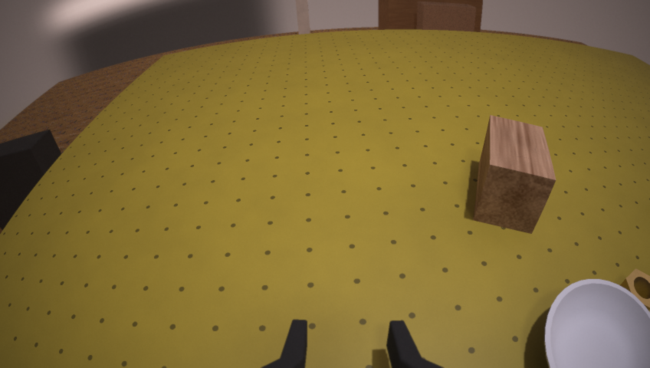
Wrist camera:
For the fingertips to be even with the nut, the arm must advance 0.8 cm.
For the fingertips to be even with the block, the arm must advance 5.8 cm.
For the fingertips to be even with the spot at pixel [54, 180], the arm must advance 15.4 cm.
